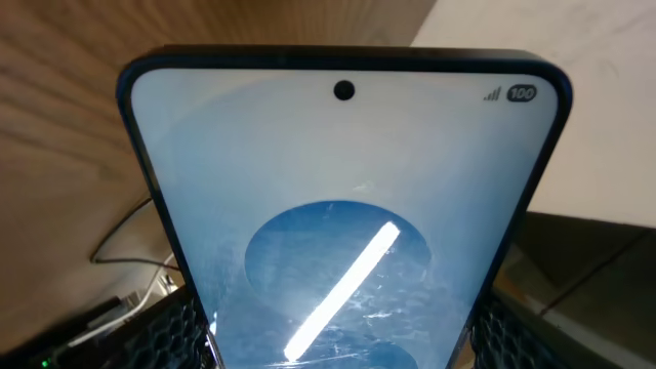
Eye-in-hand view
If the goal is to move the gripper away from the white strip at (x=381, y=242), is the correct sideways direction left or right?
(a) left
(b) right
a

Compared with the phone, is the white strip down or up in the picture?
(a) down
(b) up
a

